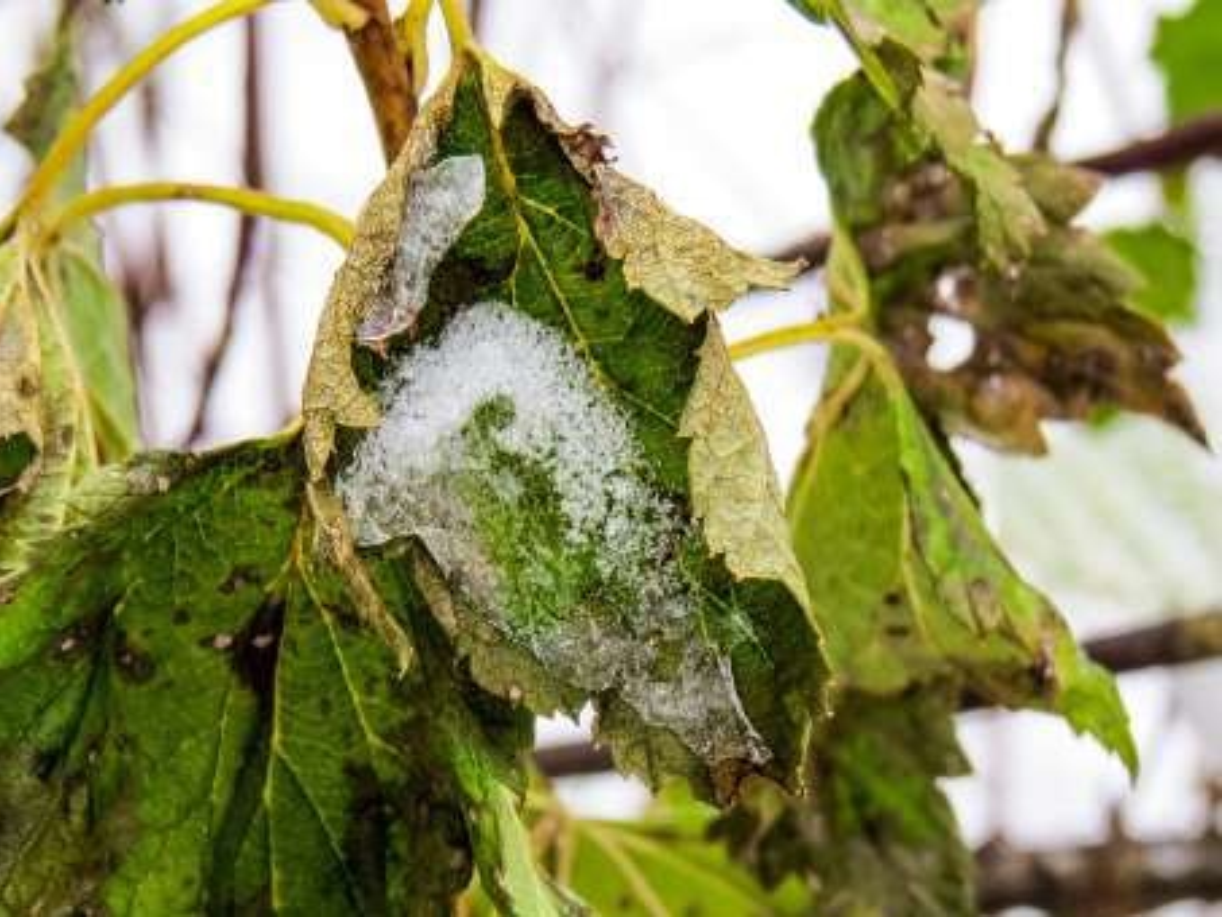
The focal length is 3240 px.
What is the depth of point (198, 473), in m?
0.286
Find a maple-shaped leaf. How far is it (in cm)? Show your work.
Position in the image: (565, 438)
Endpoints: (419, 120), (726, 794)
Span in the image = √((726 - 419)² + (794 - 120)²) = 741 px
True span ≈ 6.2 cm
Distance = focal length · true span / span in the image = 3240 · 6.2 / 741 = 27.1 cm
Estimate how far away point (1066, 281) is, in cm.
37.0
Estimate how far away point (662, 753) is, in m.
0.273
